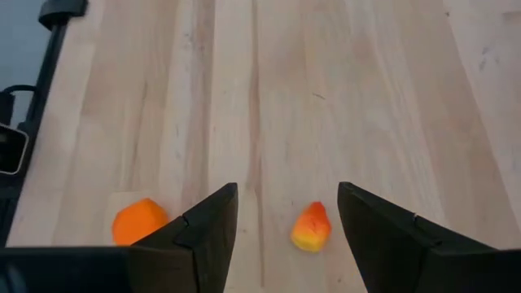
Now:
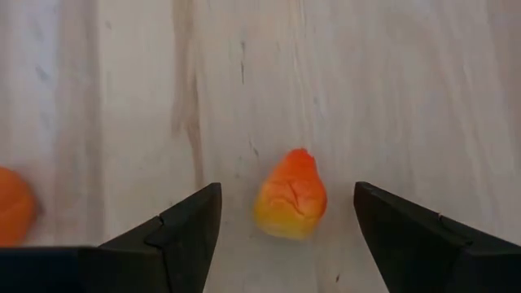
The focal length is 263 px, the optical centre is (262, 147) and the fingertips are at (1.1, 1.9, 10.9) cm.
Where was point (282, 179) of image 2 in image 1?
[307, 217]
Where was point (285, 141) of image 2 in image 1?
[308, 197]
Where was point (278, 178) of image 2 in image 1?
[305, 217]
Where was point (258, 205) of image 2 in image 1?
[295, 230]
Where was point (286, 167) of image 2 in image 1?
[310, 211]
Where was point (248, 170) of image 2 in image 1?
[288, 213]
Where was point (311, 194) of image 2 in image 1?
[322, 225]
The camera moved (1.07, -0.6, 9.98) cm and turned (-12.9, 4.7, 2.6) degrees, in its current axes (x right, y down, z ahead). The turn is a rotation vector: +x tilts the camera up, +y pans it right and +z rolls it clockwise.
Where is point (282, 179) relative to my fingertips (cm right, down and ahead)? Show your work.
Match in image 1: (307, 217)
Lens distortion: small
Corrected for the turn = (307, 217) rotated by (12.9, -4.7, -2.6) degrees = (286, 154)
Shift in y = 154 - 179 = -25 px
Pixels from centre = 154 - 147 = 7 px
Depth = (focal length * move down - pixels from centre * move ahead) / shift = (263 * (-0.6) - 7 * 9.98) / (-25) = (-157.8 - 69.86) / (-25) = -227.66 / (-25) = 9.1 cm
Right of the camera = (x - centre x) * depth / focal length = (282 - 262) * 9.1 / 263 = 0.7 cm
Down from the camera = (y - centre y) * depth / focal length = (179 - 147) * 9.1 / 263 = 1.1 cm
Offset = (right, down, depth) - fingertips = (0.7, 1.1, 9.1) - (1.1, 1.9, 10.9) = (-0.4, -0.8, -1.8) cm
Would the fingertips close on that exact spot? maybe
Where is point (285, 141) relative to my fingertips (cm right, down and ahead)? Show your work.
Match in image 1: (308, 197)
Lens distortion: small
Corrected for the turn = (308, 197) rotated by (12.9, -4.7, -2.6) degrees = (286, 135)
Shift in y = 135 - 141 = -6 px, too small to triangulate
Depth by eye ~ 11.7 cm
Right of the camera = (x - centre x) * depth / focal length = (285 - 262) * 11.7 / 263 = 1.0 cm
Down from the camera = (y - centre y) * depth / focal length = (141 - 147) * 11.7 / 263 = -0.3 cm
Offset = (right, down, depth) - fingertips = (1.0, -0.3, 11.7) - (1.1, 1.9, 10.9) = (-0.1, -2.2, 0.8) cm
Would the fingertips close on that exact spot? maybe
